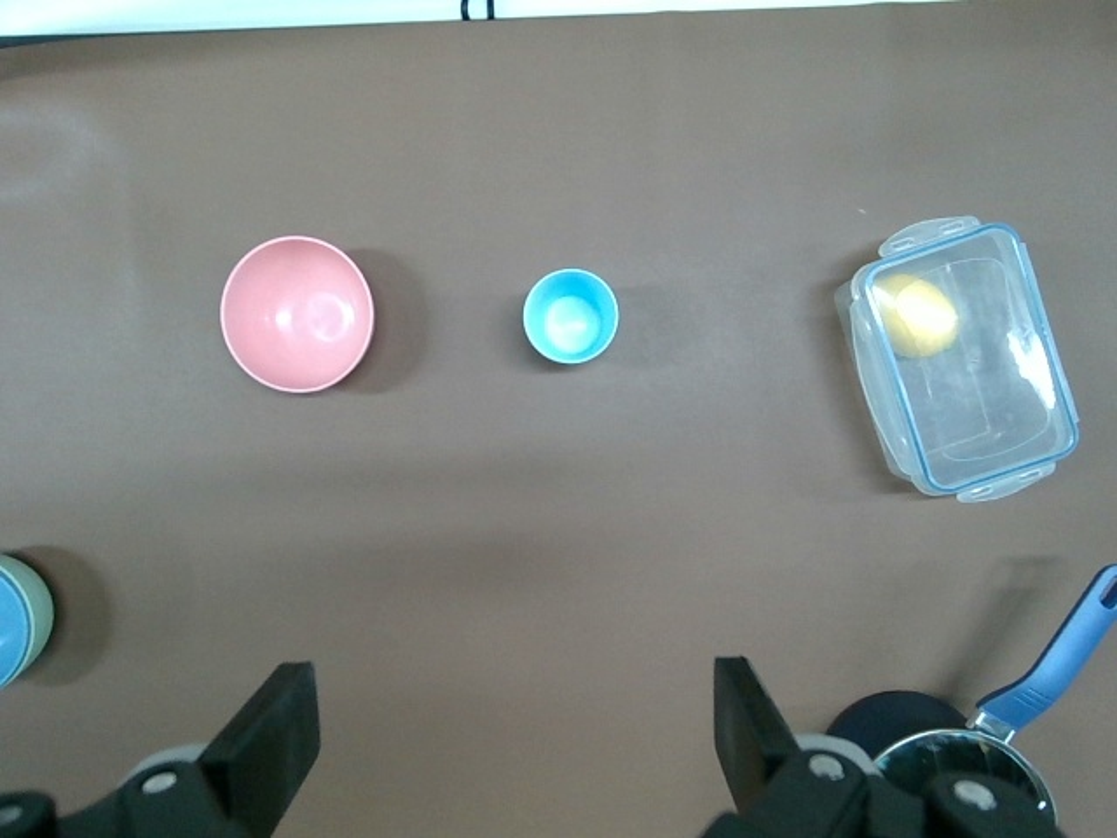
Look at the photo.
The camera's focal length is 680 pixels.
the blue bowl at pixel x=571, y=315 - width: 8.3 cm
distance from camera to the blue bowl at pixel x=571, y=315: 62.6 cm
